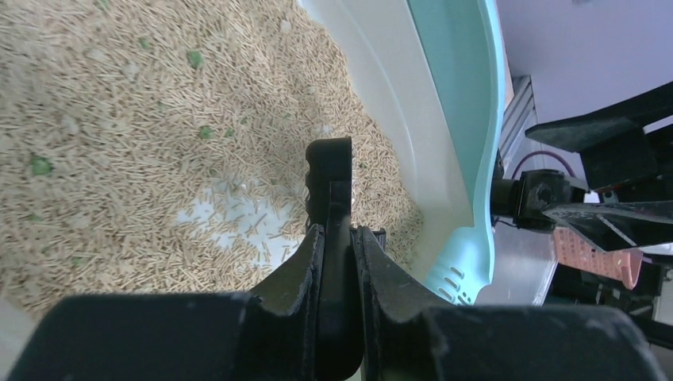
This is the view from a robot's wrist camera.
Need depth of the handle located at (x=329, y=171) from the camera. [cm]
Answer:
19.1 cm
What's the camera depth reading for the spot at (x=148, y=102)? [cm]
Answer:
21.5 cm
I need to know: is the spot at (x=518, y=294) nearer the camera than the spot at (x=118, y=171) is?
Answer:
nope
